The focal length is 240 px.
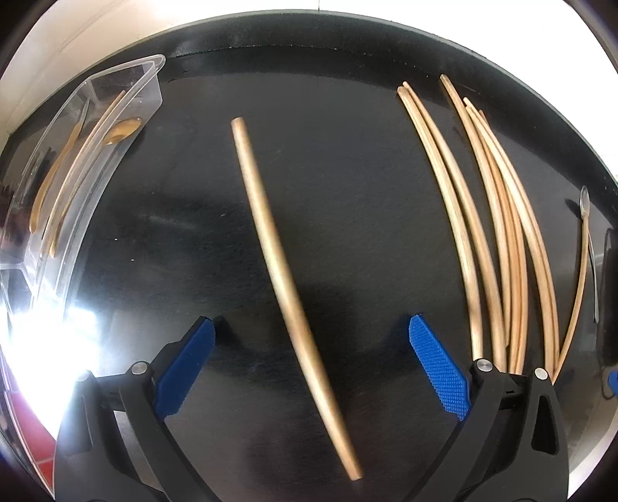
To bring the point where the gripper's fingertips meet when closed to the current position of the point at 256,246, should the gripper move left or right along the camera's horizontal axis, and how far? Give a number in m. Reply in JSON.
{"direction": "left", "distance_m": 0.027}

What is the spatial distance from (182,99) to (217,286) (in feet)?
0.54

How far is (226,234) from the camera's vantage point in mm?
125

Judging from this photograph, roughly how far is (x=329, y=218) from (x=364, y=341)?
68mm

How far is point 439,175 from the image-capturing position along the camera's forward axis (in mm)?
131

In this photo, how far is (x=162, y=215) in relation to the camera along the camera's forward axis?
128 mm

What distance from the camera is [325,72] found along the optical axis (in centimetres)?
15.7

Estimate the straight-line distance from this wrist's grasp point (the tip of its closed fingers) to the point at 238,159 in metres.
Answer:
0.10

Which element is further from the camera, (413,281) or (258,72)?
(258,72)

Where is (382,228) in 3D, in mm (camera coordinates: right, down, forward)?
(41, -15, 127)

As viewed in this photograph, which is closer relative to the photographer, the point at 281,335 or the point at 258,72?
the point at 281,335

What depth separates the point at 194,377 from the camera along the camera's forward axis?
0.272 feet

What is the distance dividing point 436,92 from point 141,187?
0.26 metres

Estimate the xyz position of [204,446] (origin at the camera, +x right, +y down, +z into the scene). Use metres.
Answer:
(-0.062, 0.114, 0.097)

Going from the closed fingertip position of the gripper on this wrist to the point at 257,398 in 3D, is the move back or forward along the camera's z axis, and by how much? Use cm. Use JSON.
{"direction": "back", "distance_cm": 2.4}

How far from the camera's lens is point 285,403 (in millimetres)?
106

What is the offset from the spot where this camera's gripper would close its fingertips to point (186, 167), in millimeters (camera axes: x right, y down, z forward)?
(-80, -92, 5)

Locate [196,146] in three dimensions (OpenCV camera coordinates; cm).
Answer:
(-7.7, -7.4, 13.9)

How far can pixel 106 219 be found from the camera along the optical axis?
0.13 metres

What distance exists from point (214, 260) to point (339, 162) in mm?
91

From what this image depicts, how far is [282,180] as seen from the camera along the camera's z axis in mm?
131

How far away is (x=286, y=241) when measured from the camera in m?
0.12

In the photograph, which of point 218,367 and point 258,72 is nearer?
point 218,367

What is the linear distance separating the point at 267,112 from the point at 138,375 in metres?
0.17

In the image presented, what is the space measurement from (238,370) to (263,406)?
0.02 meters
